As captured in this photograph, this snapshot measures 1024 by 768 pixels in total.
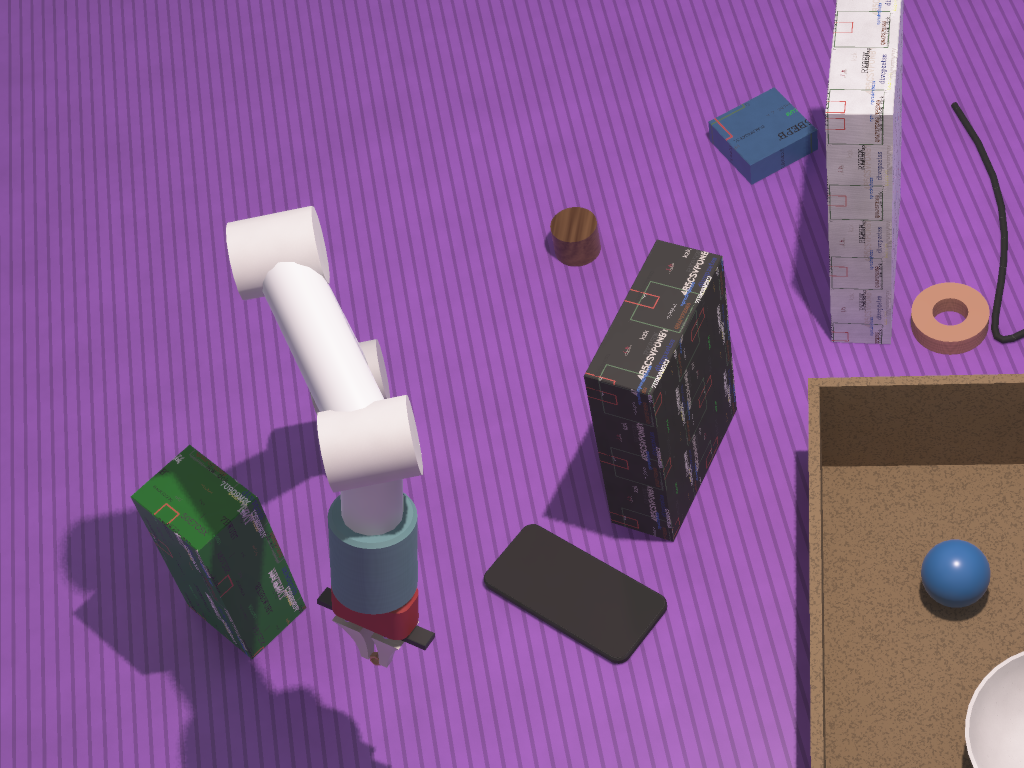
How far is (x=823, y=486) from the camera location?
172.4 cm

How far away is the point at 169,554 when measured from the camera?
65.11 inches

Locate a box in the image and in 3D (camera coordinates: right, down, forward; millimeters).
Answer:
(220, 550), at (-234, 134, 1589)

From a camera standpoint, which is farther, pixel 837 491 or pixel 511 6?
pixel 511 6

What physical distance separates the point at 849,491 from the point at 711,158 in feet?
1.396

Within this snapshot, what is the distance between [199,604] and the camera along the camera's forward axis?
1706 millimetres

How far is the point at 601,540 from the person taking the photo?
1.727 meters

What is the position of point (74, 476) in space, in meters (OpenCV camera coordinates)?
(-0.410, 0.087, 1.854)

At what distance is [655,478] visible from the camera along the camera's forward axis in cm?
164.3

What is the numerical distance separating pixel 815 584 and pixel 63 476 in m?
0.735

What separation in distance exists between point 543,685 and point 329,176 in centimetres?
64.8

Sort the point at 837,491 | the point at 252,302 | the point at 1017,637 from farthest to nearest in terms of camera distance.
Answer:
the point at 252,302
the point at 837,491
the point at 1017,637

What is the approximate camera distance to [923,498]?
1701mm

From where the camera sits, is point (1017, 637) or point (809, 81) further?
point (809, 81)

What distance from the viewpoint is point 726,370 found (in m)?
1.724

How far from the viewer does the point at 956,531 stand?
1.677 meters

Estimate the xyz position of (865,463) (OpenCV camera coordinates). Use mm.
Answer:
(309, 69, 1727)

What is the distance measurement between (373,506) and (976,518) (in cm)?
57.3
